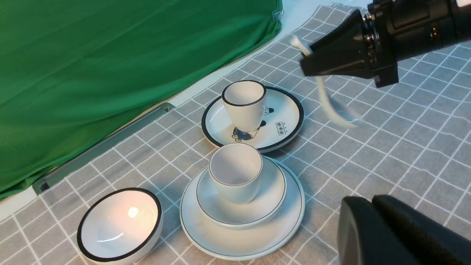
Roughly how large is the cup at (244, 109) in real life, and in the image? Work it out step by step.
True size: about 9.1 cm
Opposite edges: (244, 80), (244, 131)
Size in the image = 131 - 80 = 51 px
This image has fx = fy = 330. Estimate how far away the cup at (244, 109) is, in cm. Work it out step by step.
Distance = focal length * true size / size in the image = 330 * 9.1 / 51 = 58.9 cm
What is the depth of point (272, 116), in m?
0.628
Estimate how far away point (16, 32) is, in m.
0.494
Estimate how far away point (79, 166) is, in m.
0.602
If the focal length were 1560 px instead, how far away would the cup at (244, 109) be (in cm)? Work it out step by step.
Distance = focal length * true size / size in the image = 1560 * 9.1 / 51 = 278.4 cm
